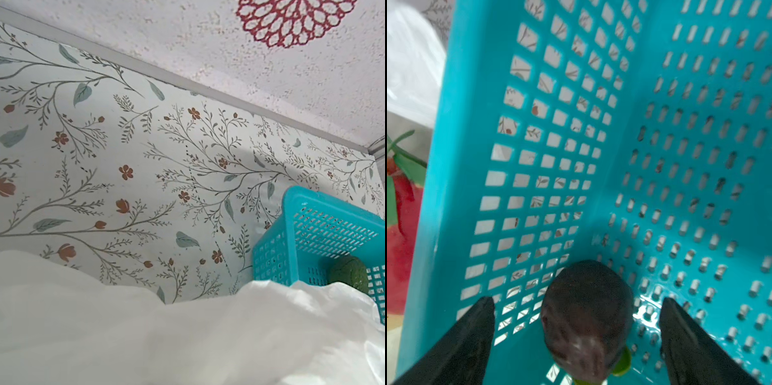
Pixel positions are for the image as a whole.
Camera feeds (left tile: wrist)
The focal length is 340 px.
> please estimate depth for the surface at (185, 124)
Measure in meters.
0.465 meters.
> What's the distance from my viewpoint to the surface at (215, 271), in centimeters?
40.1 centimeters.
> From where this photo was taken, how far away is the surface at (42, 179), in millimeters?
347 millimeters.
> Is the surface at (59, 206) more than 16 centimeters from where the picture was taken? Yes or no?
Yes.
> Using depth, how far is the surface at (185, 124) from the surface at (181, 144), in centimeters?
3.1 centimeters.
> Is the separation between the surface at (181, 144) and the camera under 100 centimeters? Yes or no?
Yes.
